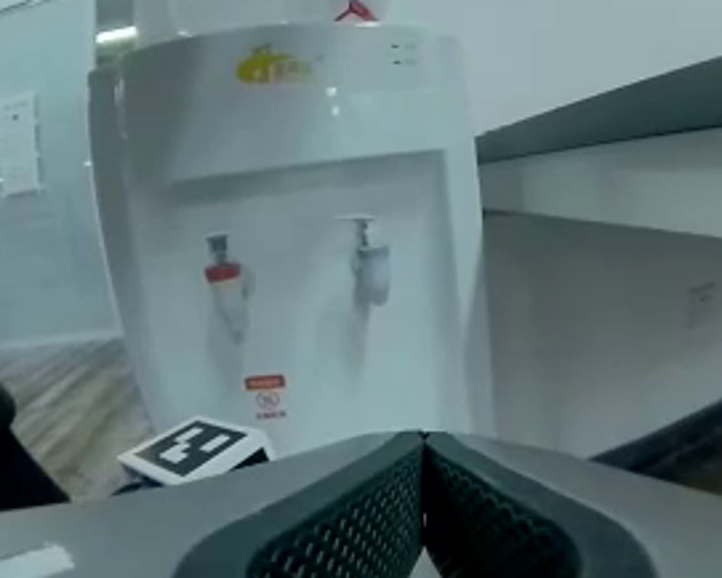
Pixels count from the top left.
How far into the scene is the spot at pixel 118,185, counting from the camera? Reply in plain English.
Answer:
0.266 m from the camera.
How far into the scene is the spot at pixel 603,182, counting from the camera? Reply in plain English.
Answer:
0.211 m from the camera.
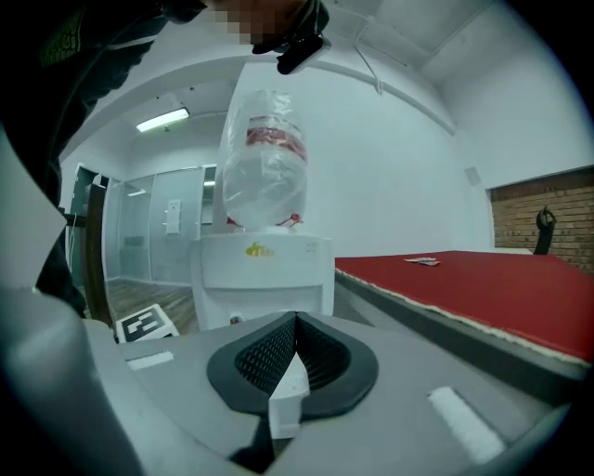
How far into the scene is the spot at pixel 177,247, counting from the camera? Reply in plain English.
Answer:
2.156 m from the camera.
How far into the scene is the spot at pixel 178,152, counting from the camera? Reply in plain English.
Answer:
2.027 m from the camera.
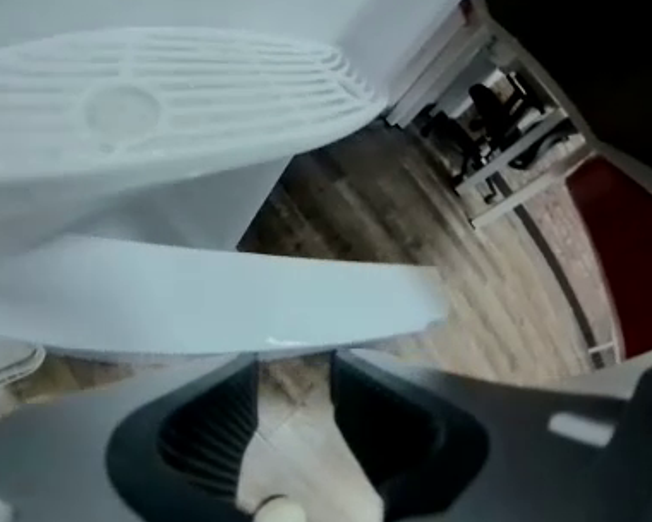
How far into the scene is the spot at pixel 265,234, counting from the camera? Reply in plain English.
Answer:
0.551 m from the camera.
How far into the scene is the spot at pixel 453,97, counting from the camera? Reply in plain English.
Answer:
1.276 m from the camera.
